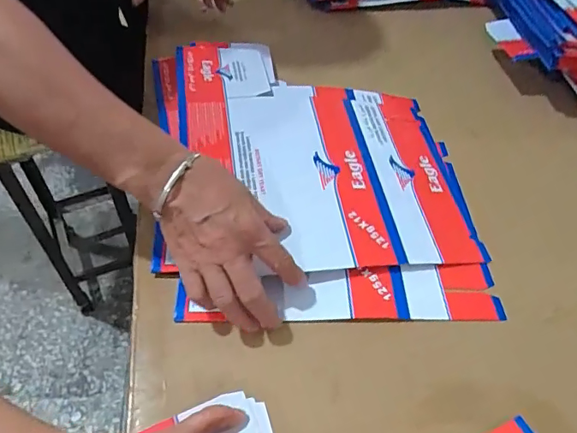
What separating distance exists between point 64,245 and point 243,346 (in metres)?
1.016

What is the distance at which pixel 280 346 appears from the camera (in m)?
0.400

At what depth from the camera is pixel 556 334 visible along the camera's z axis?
41.9 centimetres

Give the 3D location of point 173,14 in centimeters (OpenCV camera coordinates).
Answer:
(-19.1, -33.5, 79.0)

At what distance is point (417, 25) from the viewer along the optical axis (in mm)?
712

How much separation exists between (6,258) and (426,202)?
1150 millimetres

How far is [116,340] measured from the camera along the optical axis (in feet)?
3.711

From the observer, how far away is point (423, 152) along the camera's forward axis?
0.549 m

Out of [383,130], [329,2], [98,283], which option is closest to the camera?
[383,130]

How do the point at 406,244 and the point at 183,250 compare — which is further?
the point at 406,244

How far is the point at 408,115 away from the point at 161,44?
1.253 ft

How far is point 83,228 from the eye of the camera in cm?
129.7

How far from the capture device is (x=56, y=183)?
1.410 meters

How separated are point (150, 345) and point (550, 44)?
553 mm

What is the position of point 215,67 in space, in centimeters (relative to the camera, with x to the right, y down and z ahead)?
(-9.1, -18.7, 59.6)

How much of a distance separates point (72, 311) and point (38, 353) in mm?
119

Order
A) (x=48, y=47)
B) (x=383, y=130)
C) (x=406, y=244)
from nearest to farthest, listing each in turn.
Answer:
(x=48, y=47) < (x=406, y=244) < (x=383, y=130)

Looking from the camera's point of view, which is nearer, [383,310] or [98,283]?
[383,310]

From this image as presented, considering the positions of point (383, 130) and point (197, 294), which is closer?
point (197, 294)

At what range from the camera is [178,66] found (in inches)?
23.50

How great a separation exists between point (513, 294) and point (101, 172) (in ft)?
1.244

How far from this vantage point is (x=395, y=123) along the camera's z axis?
1.895 feet

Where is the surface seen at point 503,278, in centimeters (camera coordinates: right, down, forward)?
(20.5, 5.9, 45.5)
